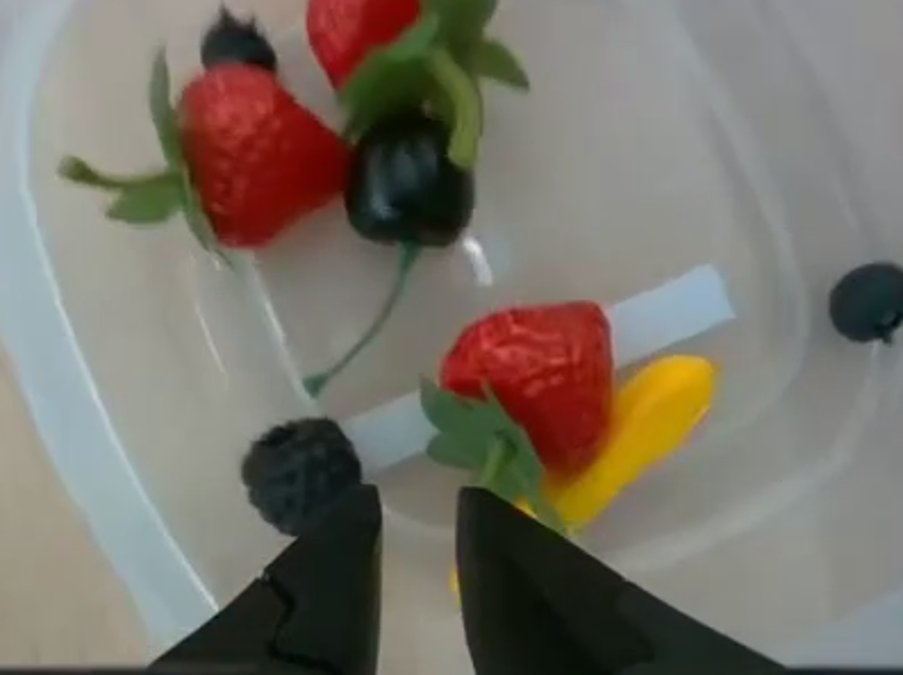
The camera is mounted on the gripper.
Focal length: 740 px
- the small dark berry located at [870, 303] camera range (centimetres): 14
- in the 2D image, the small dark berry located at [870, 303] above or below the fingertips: above
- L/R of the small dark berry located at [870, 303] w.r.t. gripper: right
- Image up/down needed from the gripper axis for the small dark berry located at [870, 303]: up
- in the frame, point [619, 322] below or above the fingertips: above
